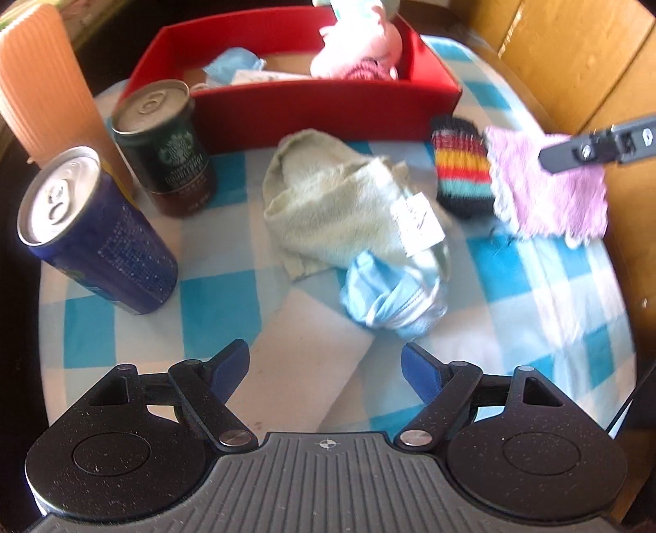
Q: How far does the spot at pixel (278, 226) lie from the point of view of this shot, in centimetres? Use a full sentence.
A: The range from the camera to the spot at pixel (278, 226) is 19 cm.
Q: How far is the spot at pixel (270, 274) located from the spot at pixel (278, 226), in centimetres? Use a full sentence.
A: The actual distance between the spot at pixel (270, 274) and the spot at pixel (278, 226) is close to 4 cm.
Q: Depth to the spot at pixel (426, 413), please. Measure in centimetres. Use a full sentence.
A: The camera sees the spot at pixel (426, 413) at a depth of 7 cm.
Q: How big is the depth gap between the spot at pixel (449, 330) and the spot at pixel (97, 190), in centimetres? Use a full sentence.
A: The range offset of the spot at pixel (449, 330) beyond the spot at pixel (97, 190) is 11 cm.
